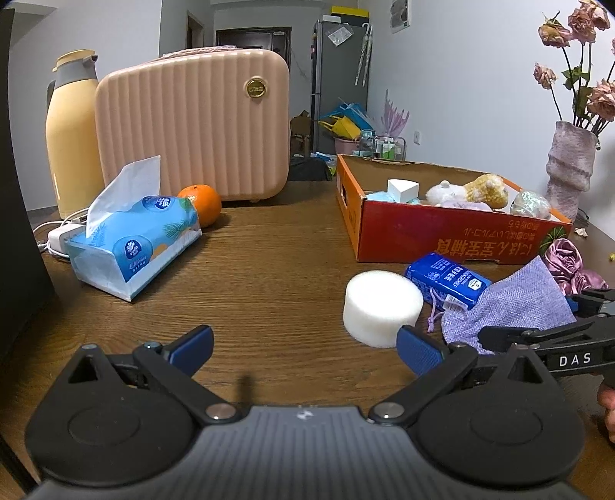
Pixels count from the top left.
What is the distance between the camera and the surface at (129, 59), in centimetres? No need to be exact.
172 cm.

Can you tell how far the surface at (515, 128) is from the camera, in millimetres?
833 mm.

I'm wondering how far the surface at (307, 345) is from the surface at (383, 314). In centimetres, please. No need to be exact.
6 cm.

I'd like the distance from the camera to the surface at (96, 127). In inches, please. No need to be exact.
12 in.

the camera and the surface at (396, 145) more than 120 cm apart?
Yes.

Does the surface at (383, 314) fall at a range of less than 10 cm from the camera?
No.

